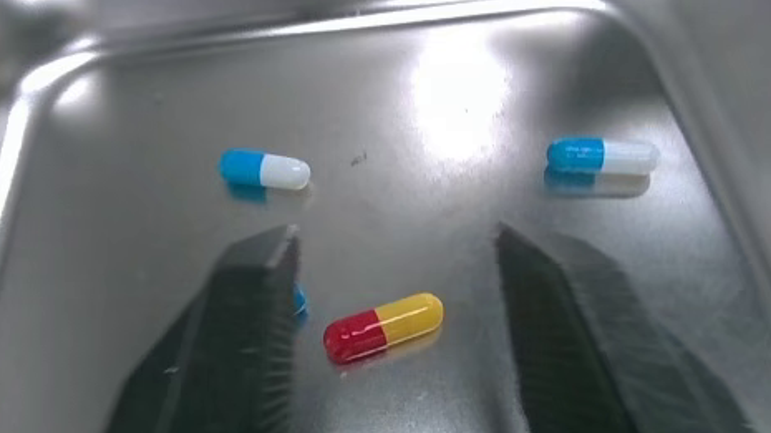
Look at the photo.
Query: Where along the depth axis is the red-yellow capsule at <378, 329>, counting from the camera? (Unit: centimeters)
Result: The red-yellow capsule at <378, 329> sits 12.3 cm from the camera.
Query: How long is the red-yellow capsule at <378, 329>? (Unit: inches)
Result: In real life, the red-yellow capsule at <378, 329> is about 0.9 in long.
